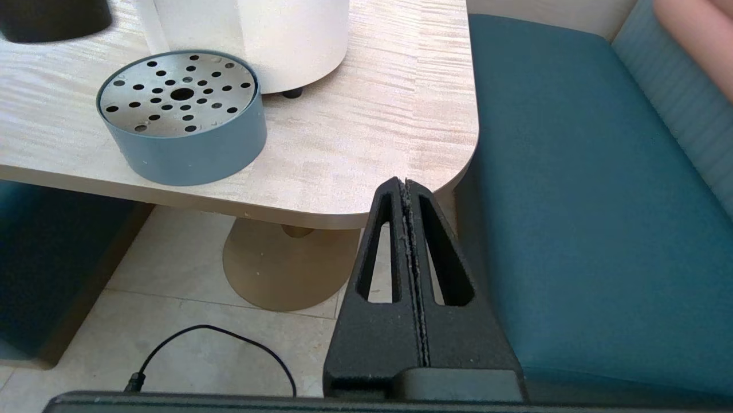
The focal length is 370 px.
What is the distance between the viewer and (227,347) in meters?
0.880

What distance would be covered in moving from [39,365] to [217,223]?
501 millimetres

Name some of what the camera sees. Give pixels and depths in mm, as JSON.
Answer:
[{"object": "teal bench seat", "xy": [573, 201], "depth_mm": 664}, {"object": "table", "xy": [367, 132], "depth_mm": 335}]

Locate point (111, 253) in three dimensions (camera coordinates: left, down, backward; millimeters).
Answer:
(657, 115, -927)

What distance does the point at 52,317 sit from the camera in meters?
0.776

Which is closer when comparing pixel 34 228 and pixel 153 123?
pixel 153 123

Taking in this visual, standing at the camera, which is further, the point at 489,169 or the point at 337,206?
the point at 489,169

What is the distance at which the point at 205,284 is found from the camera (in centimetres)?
97.1

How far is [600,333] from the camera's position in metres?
0.529

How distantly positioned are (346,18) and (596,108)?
0.723 metres

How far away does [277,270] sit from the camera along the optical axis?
3.300 ft

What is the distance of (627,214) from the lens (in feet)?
2.136

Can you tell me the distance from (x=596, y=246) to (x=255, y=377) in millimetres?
757

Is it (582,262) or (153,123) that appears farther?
(582,262)

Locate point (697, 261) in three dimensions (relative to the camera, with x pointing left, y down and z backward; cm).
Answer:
(-55.0, 8.9, -60.6)

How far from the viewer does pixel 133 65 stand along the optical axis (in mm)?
305

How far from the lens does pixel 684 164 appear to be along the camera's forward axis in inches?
30.06

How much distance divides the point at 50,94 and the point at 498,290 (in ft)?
1.992
